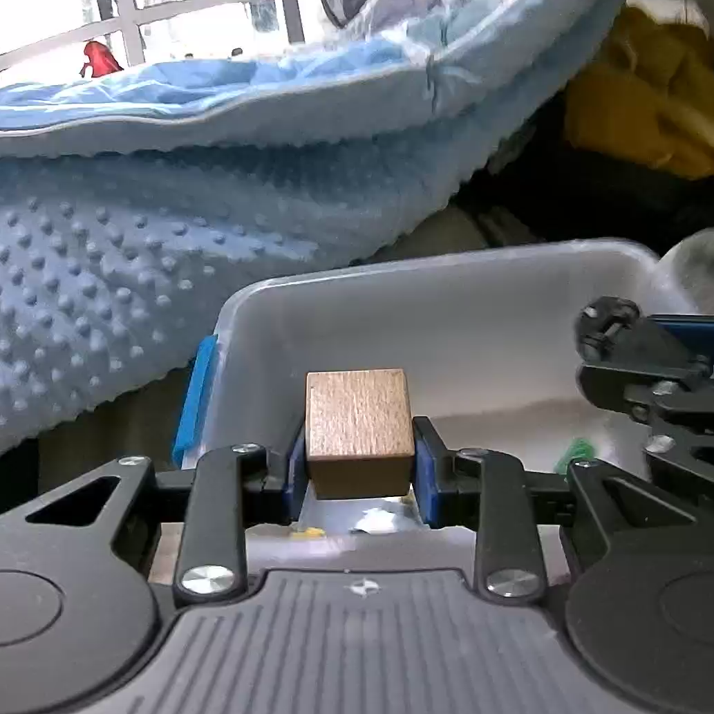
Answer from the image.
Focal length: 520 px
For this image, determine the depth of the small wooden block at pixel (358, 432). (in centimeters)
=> About 13.3 cm.
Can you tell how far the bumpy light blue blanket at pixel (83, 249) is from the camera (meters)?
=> About 0.312 m.
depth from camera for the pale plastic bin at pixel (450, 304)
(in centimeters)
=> About 33.1 cm.
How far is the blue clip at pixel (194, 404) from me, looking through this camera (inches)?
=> About 9.7 in.
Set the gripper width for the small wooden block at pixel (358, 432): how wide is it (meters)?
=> About 0.029 m.
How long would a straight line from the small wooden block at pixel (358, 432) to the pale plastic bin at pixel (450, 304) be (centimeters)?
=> About 20.9 cm.
